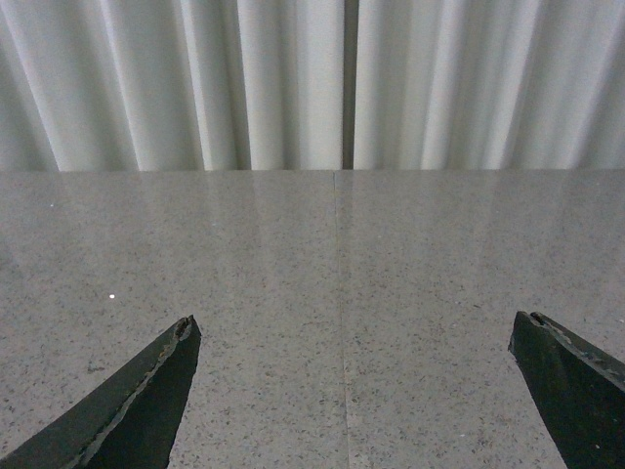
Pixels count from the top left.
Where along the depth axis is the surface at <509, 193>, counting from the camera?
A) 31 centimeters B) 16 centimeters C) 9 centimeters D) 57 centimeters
D

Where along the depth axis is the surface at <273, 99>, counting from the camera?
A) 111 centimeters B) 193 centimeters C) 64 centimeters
C

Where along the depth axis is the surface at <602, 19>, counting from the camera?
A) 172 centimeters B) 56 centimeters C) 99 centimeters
B

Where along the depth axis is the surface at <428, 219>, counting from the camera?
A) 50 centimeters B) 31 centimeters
A

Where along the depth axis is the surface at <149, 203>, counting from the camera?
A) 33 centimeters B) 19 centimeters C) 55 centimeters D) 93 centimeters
C

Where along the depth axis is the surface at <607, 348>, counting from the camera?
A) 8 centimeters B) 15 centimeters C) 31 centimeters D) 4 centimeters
C

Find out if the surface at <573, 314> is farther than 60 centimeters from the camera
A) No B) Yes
A

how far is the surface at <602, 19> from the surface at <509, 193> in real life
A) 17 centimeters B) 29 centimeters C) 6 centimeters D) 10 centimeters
B

